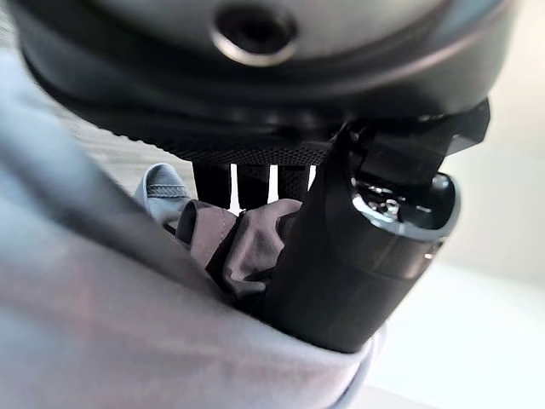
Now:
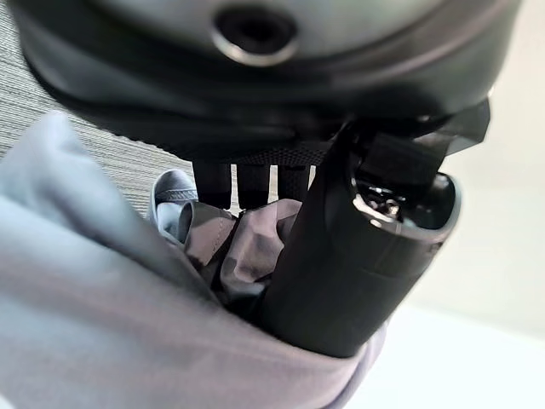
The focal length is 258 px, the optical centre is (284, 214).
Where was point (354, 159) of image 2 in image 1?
on the gripper
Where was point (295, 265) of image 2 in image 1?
on the gripper
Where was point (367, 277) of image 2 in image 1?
on the gripper
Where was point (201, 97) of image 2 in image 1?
on the gripper
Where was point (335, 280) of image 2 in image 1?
on the gripper
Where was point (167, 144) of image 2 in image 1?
on the gripper
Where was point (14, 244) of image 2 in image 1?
out of view
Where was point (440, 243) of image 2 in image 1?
on the gripper
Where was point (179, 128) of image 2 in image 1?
on the gripper
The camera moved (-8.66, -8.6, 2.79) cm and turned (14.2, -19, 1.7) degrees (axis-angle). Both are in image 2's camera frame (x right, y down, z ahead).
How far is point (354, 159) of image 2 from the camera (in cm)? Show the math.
In image 1: it moves with the camera, so can't triangulate
Depth ≈ 6.0 cm
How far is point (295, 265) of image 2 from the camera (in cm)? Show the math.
In image 1: it moves with the camera, so can't triangulate
Depth ≈ 7.4 cm
